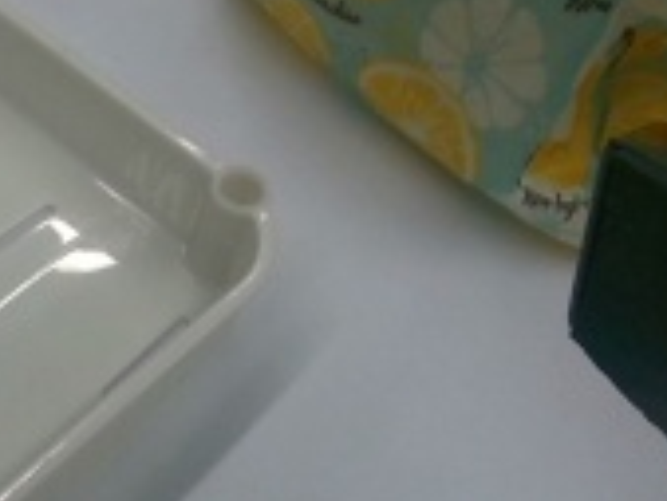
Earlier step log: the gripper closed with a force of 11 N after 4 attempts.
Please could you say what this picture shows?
It is a slightly blurry close-up of the corner of a pale plastic tray, a fruit-patterned item and a dark blocky shape over a white surface.
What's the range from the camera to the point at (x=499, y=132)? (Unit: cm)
About 28.4 cm
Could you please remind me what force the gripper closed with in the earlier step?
The gripper closed with a force of 11 N.
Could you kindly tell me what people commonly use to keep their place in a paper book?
A bookmark
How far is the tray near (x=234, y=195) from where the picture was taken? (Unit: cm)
About 24.1 cm
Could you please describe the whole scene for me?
A shiny, pale grey plastic tray with raised edges sits on a white surface at the left. At the upper right is part of a curved item with a light blue background and a printed pattern of citrus slices. A dark, blocky shape juts in from the right edge, and the picture is somewhat blurry.
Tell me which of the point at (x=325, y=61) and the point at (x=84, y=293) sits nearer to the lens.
The point at (x=84, y=293)
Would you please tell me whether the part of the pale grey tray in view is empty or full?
The part of the tray in view looks empty.
